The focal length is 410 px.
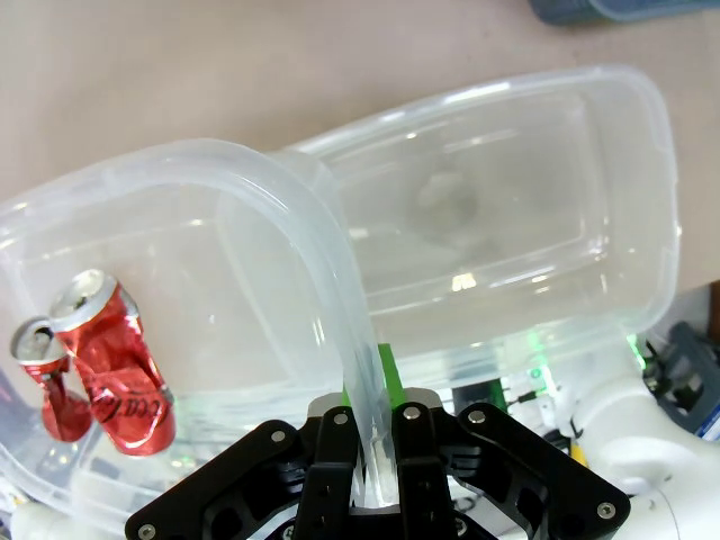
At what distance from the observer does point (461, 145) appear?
326mm

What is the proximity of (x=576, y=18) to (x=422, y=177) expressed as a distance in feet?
0.62

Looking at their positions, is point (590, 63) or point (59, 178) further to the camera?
point (59, 178)

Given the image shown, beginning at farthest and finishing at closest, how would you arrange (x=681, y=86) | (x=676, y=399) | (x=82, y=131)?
(x=676, y=399) → (x=82, y=131) → (x=681, y=86)

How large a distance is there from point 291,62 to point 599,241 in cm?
32.3

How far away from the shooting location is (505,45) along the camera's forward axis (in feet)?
0.93

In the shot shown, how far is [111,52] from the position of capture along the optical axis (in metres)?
0.31

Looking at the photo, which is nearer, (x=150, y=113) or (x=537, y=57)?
(x=537, y=57)

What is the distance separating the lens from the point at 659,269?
0.27 m

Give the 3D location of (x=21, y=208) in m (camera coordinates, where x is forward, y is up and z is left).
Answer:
(0.391, 0.089, 0.433)

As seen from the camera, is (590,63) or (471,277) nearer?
(590,63)

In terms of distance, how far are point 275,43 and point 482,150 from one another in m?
0.20

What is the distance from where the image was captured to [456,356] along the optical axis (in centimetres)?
42.0

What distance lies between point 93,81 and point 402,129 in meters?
0.32

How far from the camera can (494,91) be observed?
11.62 inches

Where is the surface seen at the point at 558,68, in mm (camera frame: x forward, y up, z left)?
(285, 177, -166)

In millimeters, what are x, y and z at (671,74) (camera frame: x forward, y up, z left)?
(266, 189, -288)

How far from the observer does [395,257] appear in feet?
1.24

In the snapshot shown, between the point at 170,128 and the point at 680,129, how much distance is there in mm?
487

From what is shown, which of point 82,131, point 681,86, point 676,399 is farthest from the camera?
point 676,399

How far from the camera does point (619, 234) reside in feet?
1.12

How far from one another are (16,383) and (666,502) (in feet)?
3.27

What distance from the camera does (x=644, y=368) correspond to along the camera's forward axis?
44.7cm
